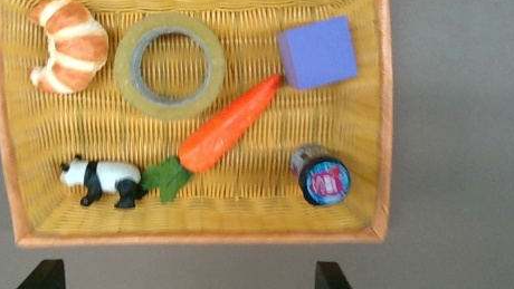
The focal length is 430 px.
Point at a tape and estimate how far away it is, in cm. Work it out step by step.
Pixel: (152, 27)
Opposite edges: (114, 65), (225, 65)
Apparent span = 225 - 114 = 111 px
True span ≈ 11.2 cm
Distance from the camera = focal length × true span / apparent span = 430 × 11.2 / 111 = 43.4 cm
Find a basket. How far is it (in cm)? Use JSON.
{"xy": [247, 200], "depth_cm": 50.7}
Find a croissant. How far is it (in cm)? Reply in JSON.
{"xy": [77, 41], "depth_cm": 43.4}
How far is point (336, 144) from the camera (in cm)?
49.4
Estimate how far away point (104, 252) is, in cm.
52.5
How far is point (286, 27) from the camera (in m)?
0.484
